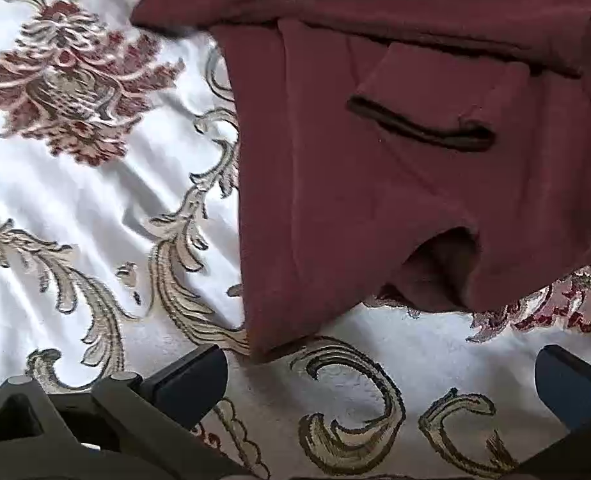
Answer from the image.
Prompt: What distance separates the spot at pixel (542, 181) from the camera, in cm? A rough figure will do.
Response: 20 cm

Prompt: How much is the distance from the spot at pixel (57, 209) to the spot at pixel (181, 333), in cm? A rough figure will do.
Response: 11 cm

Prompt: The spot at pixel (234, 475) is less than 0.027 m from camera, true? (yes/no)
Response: No

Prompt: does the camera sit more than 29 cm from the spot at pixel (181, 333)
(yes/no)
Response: No

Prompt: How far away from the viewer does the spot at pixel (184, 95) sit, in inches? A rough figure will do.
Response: 13 in

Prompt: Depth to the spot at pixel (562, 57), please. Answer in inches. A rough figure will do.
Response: 9 in

